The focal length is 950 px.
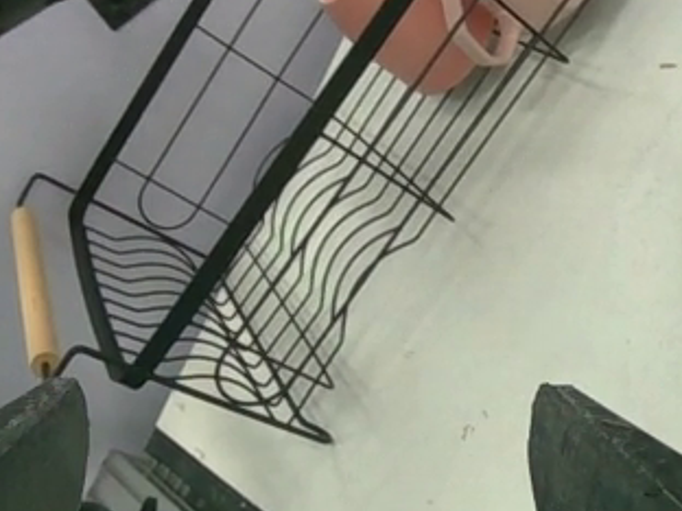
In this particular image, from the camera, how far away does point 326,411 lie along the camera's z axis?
2.132ft

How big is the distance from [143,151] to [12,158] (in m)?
0.109

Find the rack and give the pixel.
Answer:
[280, 217]

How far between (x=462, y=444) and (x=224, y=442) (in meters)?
0.256

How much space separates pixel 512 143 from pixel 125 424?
0.456 metres

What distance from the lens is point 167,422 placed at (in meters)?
0.817

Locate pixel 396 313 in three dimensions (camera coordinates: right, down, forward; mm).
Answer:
(37, 39, 637)

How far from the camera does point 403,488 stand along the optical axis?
21.97 inches

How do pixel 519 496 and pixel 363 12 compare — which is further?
pixel 363 12

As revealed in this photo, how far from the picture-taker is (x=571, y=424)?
12.5 centimetres

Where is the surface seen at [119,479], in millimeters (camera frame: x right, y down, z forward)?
(-198, 200, 839)

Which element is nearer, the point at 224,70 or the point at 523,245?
the point at 523,245

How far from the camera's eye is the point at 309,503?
619 mm

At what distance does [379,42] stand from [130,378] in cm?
23.9

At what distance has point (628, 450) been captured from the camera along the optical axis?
10.8 centimetres

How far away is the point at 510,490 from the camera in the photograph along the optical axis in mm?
497

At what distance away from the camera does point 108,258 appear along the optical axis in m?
0.819

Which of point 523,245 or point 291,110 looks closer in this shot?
point 523,245
